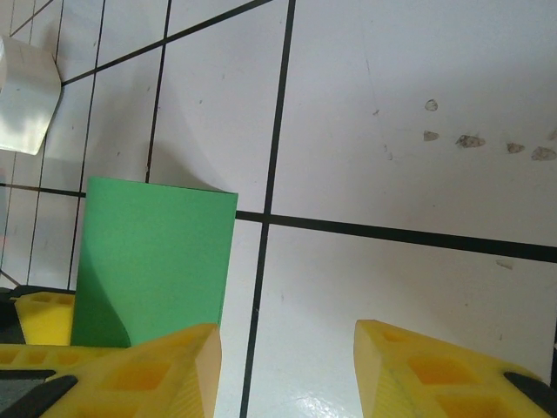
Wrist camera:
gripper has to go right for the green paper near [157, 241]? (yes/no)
no

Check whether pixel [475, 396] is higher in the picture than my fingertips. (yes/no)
no

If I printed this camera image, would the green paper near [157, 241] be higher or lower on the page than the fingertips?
higher

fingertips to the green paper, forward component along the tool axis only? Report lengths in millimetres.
roughly 74 millimeters

